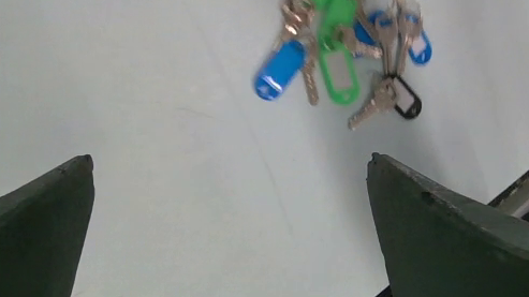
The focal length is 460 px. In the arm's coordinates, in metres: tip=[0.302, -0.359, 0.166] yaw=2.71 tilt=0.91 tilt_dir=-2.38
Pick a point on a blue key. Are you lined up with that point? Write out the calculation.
Blue key: at (278, 72)
Where the gripper would land if it went straight down: (128, 130)
Gap right in the picture: about 0.104 m
Gap up in the picture: about 0.037 m
Picture right, in the arm's axes = (cos(yaw), sin(yaw)) = (cos(2.71), sin(2.71)) = (-0.908, 0.418)
Picture up, in the arm's axes = (-sin(yaw), cos(yaw)) = (-0.418, -0.908)
Move = gap right * picture right + gap up * picture up = 0.104 * (-0.908, 0.418) + 0.037 * (-0.418, -0.908) = (-0.110, 0.010) m
New position = tip + move = (0.302, -0.359) + (-0.110, 0.010) = (0.192, -0.349) m
Length of the move = sqrt((-0.110)^2 + 0.010^2) = 0.110 m
Lined up (within 0.02 m)? 0.110 >= 0.02, so no
